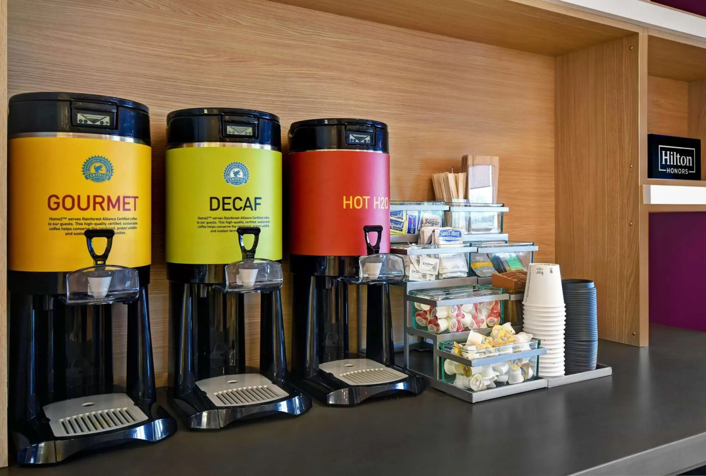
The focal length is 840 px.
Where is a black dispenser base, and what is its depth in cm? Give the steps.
Pixel: (68, 447)
Endpoints: (15, 447), (175, 424)
Span in the image = sqrt((175 - 15)**2 + (447 - 424)**2) = 162 px
Actual span ~ 24.9 cm
Distance = focal length * actual span / span in the image = 840 * 24.9 / 162 = 129.1 cm
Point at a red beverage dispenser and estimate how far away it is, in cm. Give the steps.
Pixel: (335, 254)
Endpoints: (333, 119), (346, 402)
Span in the image = sqrt((346 - 333)**2 + (402 - 119)**2) = 283 px
Actual span ~ 54.0 cm
Distance = focal length * actual span / span in the image = 840 * 54.0 / 283 = 160.3 cm
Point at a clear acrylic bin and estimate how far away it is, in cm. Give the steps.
Pixel: (488, 364)
Endpoints: (440, 369), (539, 361)
Span in the image = sqrt((539 - 440)**2 + (369 - 361)**2) = 99 px
Actual span ~ 18.9 cm
Distance = focal length * actual span / span in the image = 840 * 18.9 / 99 = 160.4 cm
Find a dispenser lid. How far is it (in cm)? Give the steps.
Pixel: (77, 115)
Endpoints: (9, 111), (149, 119)
Span in the image = sqrt((149 - 9)**2 + (119 - 111)**2) = 140 px
Actual span ~ 22.3 cm
Distance = focal length * actual span / span in the image = 840 * 22.3 / 140 = 133.8 cm
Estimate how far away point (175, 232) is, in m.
1.486
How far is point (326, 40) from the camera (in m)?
1.870
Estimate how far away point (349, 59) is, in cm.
190.7
